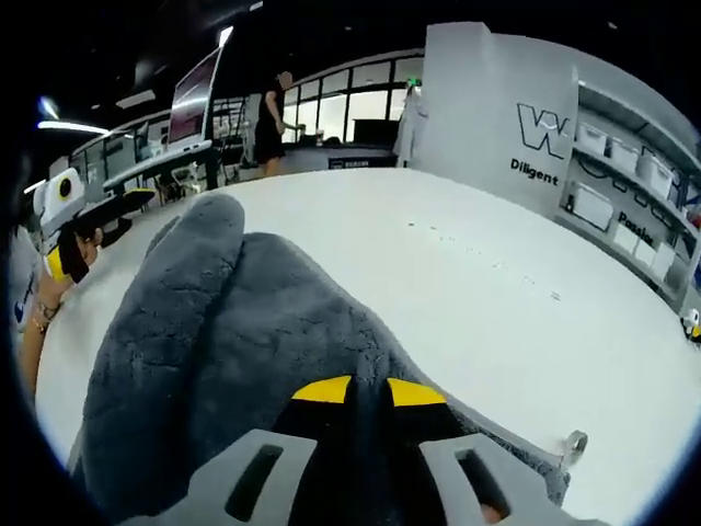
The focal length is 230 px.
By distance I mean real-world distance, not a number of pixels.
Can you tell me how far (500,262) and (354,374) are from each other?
0.258m

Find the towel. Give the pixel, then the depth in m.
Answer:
[219,318], 0.128 m

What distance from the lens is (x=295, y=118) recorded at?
15.266ft

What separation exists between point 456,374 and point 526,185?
2496 mm

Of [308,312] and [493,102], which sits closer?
[308,312]

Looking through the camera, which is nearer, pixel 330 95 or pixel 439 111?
pixel 439 111

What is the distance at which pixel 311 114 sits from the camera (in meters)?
4.308

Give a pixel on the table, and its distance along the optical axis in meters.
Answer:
[493,318], 0.181 meters

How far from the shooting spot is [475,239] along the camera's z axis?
0.329 metres

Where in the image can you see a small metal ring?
(582,442)

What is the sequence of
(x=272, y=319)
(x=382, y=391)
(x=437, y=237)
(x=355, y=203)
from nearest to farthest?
(x=382, y=391)
(x=272, y=319)
(x=437, y=237)
(x=355, y=203)

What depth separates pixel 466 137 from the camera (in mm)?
2011

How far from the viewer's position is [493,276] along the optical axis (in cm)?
24.0

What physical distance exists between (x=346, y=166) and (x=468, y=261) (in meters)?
2.188

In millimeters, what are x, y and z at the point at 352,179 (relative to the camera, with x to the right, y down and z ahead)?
(-36, -265, 611)

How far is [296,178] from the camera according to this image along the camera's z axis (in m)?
0.594

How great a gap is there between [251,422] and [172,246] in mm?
134

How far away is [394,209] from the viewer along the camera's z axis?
0.399m

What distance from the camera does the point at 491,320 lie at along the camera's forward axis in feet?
0.588

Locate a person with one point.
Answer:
(271, 121)

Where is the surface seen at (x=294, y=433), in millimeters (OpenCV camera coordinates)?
(-26, 58, 67)
